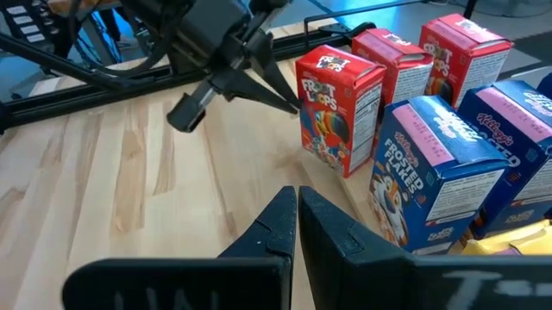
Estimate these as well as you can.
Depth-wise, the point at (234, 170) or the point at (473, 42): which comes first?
The point at (473, 42).
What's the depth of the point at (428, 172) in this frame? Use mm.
About 167 mm.
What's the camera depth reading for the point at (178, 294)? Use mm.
About 35 mm.
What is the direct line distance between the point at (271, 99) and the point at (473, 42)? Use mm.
About 191 mm.
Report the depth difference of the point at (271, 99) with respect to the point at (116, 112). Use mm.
About -256 mm.
